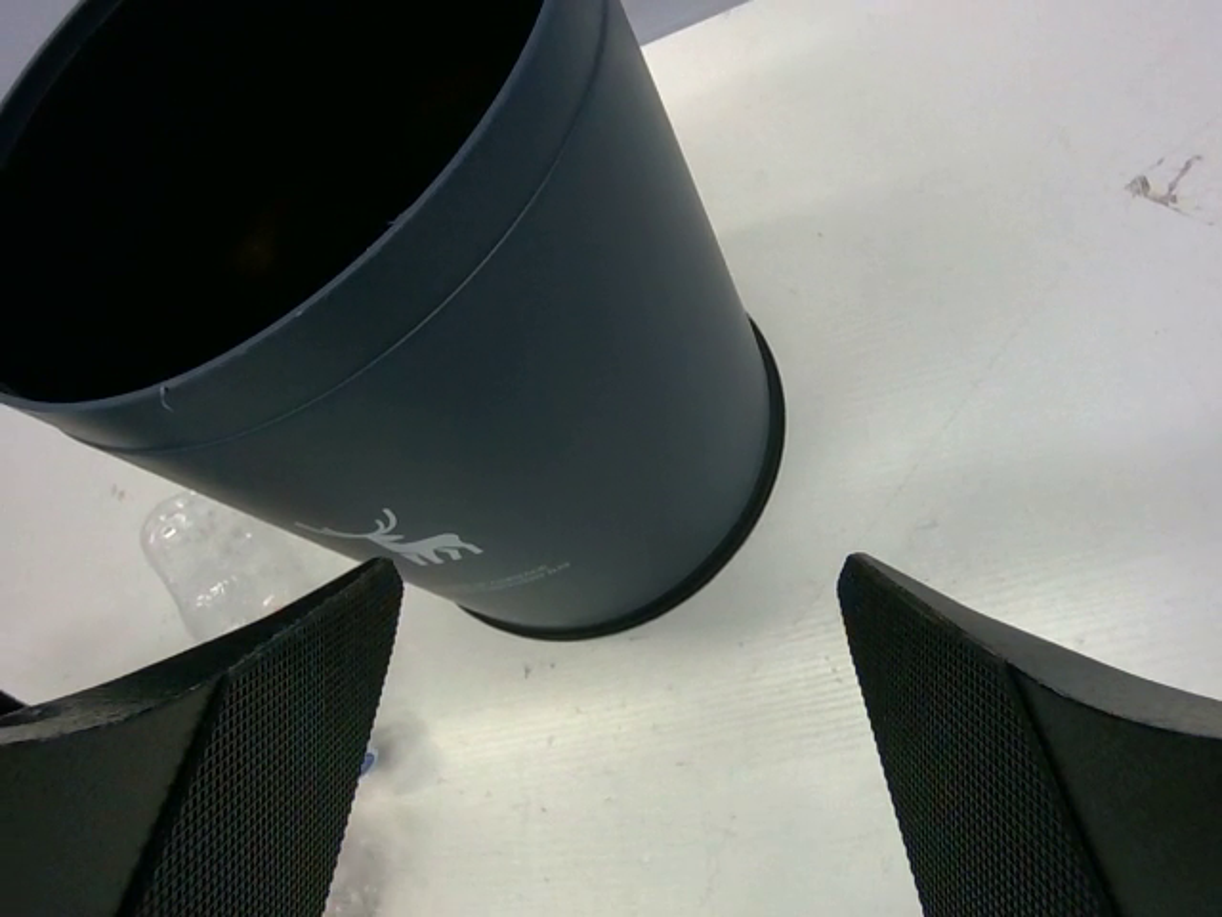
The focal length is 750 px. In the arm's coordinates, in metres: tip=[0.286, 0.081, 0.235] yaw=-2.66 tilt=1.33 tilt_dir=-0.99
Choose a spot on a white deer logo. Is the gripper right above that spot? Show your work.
White deer logo: pixel (440, 549)
Spot straight below the gripper: (807, 704)
Offset right in the image ≈ -0.100 m
Offset up in the image ≈ 0.038 m
Image right, in the arm's axes = (cos(yaw), sin(yaw)) = (cos(-2.66), sin(-2.66)) = (-0.886, -0.463)
Image up, in the arm's axes = (-sin(yaw), cos(yaw)) = (0.463, -0.886)
Move = offset right × image right + offset up × image up = -0.100 × (-0.886, -0.463) + 0.038 × (0.463, -0.886) = (0.106, 0.013) m
New position = tip + move = (0.286, 0.081) + (0.106, 0.013) = (0.392, 0.094) m
Distance to move = √(0.106² + 0.013²) = 0.107 m
Lined up (within 0.02 m)? 0.107 ≥ 0.02, so no
